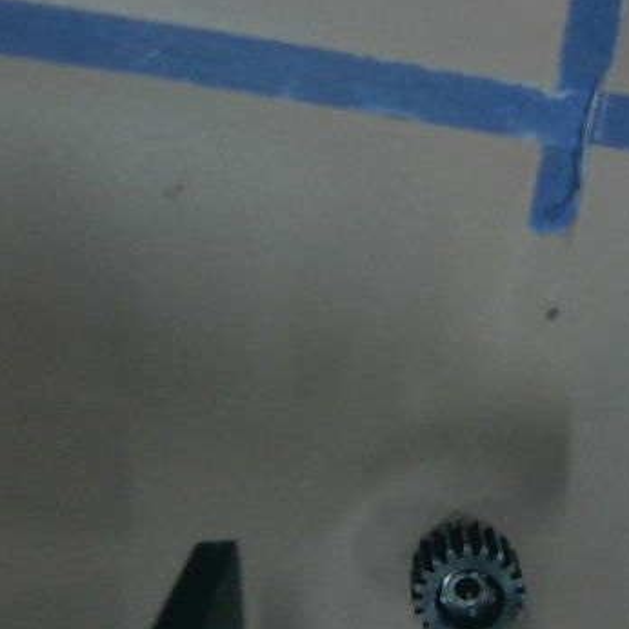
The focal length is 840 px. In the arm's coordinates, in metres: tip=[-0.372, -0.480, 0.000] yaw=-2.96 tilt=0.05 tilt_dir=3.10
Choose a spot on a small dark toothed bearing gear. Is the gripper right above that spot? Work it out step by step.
Small dark toothed bearing gear: pixel (468, 589)
Where the gripper would land: (474, 555)
Error right in the image ≈ -0.001 m
Error up in the image ≈ -0.009 m
Image right, in the arm's axes = (cos(yaw), sin(yaw)) = (cos(-2.96), sin(-2.96)) = (-0.984, -0.181)
Image up, in the arm's axes = (-sin(yaw), cos(yaw)) = (0.181, -0.984)
Move = error right · image right + error up · image up = -0.001 · (-0.984, -0.181) + (-0.009) · (0.181, -0.984) = (-0.001, 0.009) m
Goal = tip + move = (-0.372, -0.480) + (-0.001, 0.009) = (-0.373, -0.471) m
Distance to move = √((-0.001)² + 0.009²) = 0.009 m
Lined up (within 0.02 m)? 0.009 < 0.02, so yes
